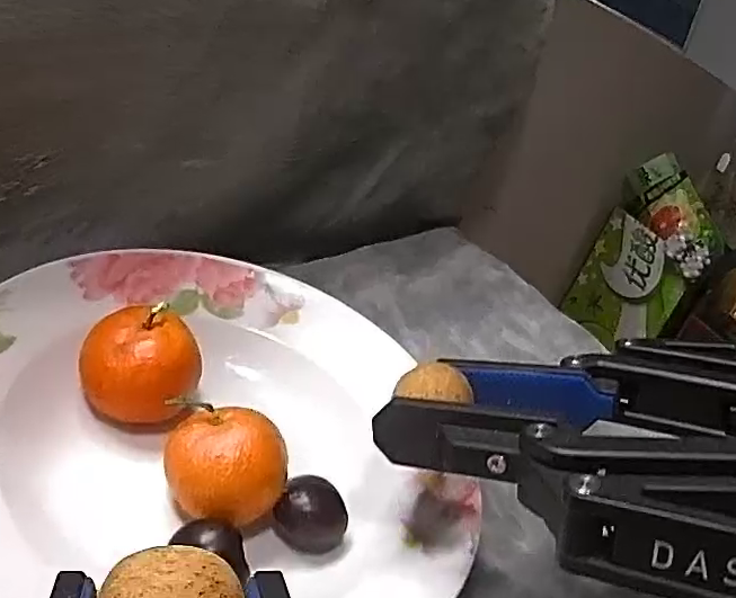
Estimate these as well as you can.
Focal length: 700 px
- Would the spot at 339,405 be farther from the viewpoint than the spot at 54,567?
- Yes
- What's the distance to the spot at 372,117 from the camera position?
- 0.340 m.
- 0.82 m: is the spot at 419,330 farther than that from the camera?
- No
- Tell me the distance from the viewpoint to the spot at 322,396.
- Maybe 0.254 m.
